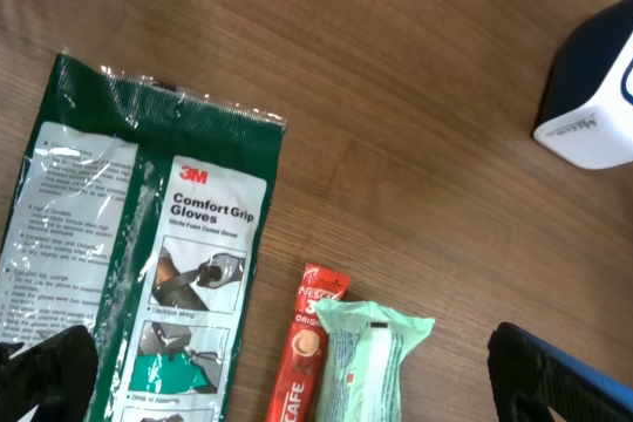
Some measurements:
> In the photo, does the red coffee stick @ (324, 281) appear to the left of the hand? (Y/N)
N
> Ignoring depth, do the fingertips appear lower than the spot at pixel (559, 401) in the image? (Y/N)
N
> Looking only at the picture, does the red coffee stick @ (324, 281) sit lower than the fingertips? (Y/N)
N
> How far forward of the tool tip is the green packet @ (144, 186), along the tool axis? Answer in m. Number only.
0.126
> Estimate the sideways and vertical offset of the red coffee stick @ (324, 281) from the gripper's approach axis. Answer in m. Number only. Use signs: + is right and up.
[0.019, -0.080]
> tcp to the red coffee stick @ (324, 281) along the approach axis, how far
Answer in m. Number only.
0.135
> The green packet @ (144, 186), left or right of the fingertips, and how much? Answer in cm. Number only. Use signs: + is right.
-8.4
